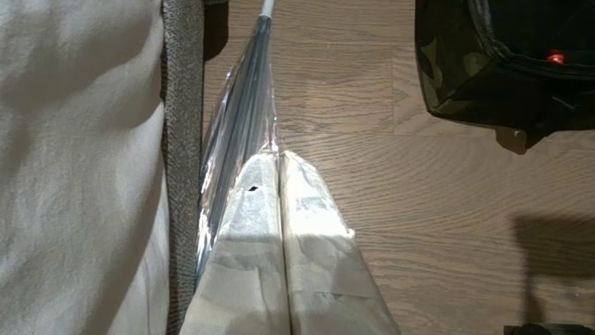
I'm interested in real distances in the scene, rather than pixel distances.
The straight-line distance between the spot at x=426, y=80 and the spot at x=111, y=234 is 58.9 cm.
Between the spot at x=143, y=140 and the spot at x=108, y=170, the nearer to the camera turns out to be the spot at x=108, y=170.
Seen from the camera, the spot at x=426, y=80 lies at a depth of 70.7 cm.
The spot at x=111, y=234 lies at roughly 19.8 cm from the camera.
Measured from the camera, the spot at x=590, y=24 is 58.2 cm away.
